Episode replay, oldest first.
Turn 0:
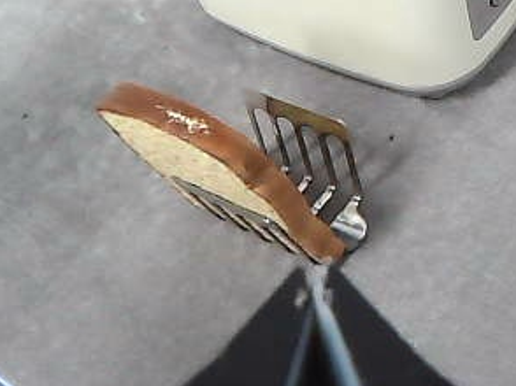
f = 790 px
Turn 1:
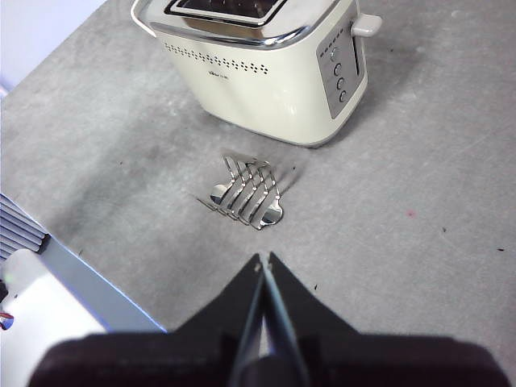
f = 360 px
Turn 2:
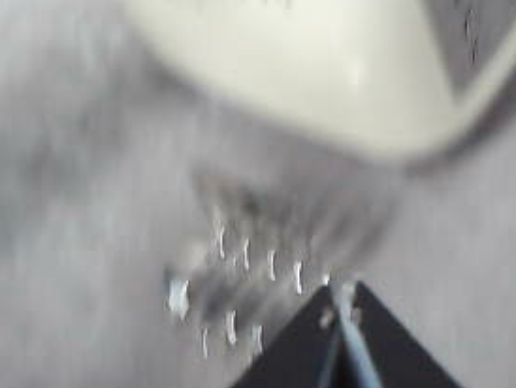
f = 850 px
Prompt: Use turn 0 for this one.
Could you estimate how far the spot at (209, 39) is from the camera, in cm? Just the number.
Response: 61.3

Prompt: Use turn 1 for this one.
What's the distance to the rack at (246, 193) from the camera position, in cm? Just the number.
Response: 49.0

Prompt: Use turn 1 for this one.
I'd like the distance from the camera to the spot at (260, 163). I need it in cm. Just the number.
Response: 45.1

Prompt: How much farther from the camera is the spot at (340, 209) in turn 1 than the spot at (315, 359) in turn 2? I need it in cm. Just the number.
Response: 32.8

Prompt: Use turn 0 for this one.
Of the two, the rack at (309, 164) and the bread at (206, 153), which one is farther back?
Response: rack

